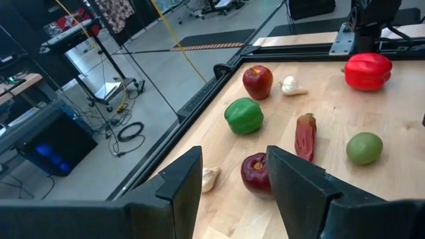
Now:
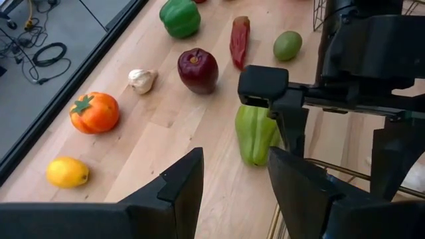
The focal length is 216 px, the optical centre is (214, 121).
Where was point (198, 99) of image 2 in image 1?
[261, 204]
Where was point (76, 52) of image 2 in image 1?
[150, 130]
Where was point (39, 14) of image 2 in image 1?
[129, 100]
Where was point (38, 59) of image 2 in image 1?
[121, 135]
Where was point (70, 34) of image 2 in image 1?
[148, 115]
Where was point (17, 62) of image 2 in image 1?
[106, 137]
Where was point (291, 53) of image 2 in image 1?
[370, 157]
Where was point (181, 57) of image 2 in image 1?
[245, 162]
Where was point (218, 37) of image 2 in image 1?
[281, 134]
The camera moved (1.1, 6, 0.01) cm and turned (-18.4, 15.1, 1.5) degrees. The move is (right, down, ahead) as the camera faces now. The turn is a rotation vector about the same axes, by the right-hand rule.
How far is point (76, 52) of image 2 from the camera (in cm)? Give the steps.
In image 1: (150, 130)
Lens distortion: small
Corrected for the turn = (150, 130) rotated by (18.4, -15.1, -1.5) degrees = (76, 58)
Disparity in y = 58 - 52 = 6 px, too small to triangulate
Estimated depth: about 189.3 cm
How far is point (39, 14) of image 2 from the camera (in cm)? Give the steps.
In image 1: (129, 100)
Lens distortion: small
Corrected for the turn = (129, 100) rotated by (18.4, -15.1, -1.5) degrees = (38, 18)
Disparity in y = 18 - 14 = 4 px, too small to triangulate
Estimated depth: about 228.2 cm
